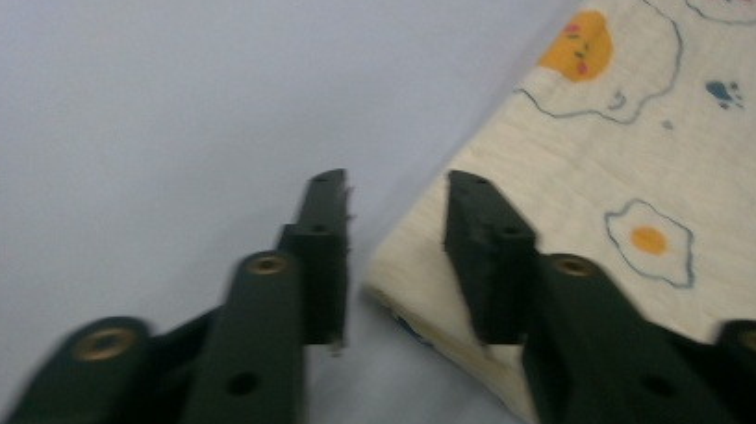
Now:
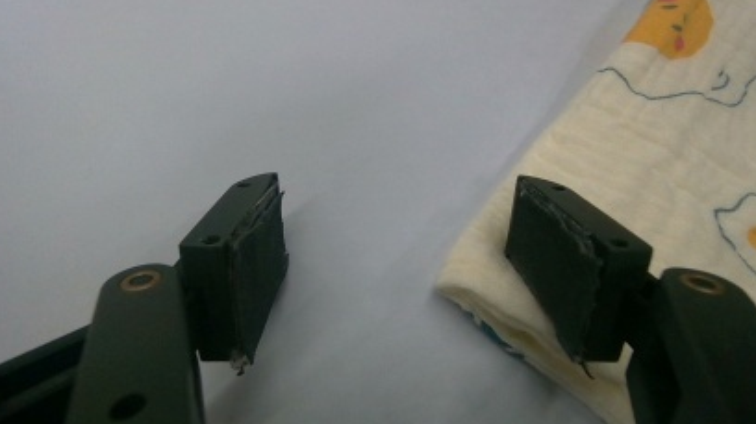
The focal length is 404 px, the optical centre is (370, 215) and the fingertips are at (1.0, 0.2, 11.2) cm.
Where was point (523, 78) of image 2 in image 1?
[455, 99]
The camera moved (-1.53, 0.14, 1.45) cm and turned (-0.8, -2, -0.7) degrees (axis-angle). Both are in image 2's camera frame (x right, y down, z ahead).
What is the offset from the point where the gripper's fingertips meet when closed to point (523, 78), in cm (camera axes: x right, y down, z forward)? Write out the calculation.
In image 1: (455, 99)
Lens distortion: small
Without the rotation = (455, 99) rotated by (0.8, 2, 0.7) degrees = (472, 93)
Shift in x = 472 - 523 = -51 px
Pixels from centre = 472 - 370 = 102 px
Depth = (focal length * move right - pixels from centre * move ahead) / shift = (404 * (-1.53) - 102 * 1.45) / (-51) = (-618.12 - 147.9) / (-51) = -766.02 / (-51) = 15.0 cm
Right of the camera = (x - centre x) * depth / focal length = (523 - 370) * 15.0 / 404 = 5.7 cm
Down from the camera = (y - centre y) * depth / focal length = (78 - 215) * 15.0 / 404 = -5.1 cm
Offset = (right, down, depth) - fingertips = (5.7, -5.1, 15.0) - (1.0, 0.2, 11.2) = (4.7, -5.3, 3.8) cm
Is that point where the fingertips would close? no
